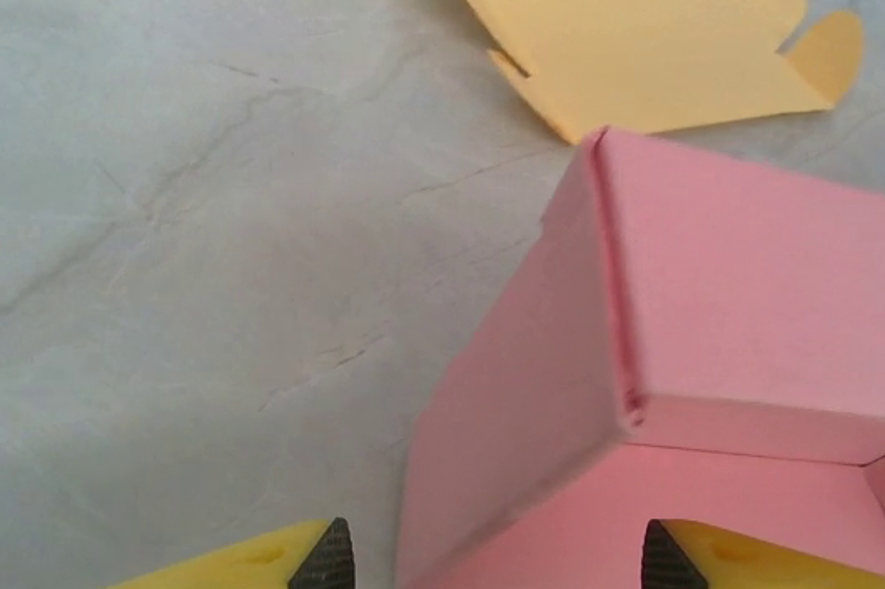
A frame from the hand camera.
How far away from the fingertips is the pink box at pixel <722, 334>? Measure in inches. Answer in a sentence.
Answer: Measured at the fingertips, my distance to the pink box at pixel <722, 334> is 2 inches.
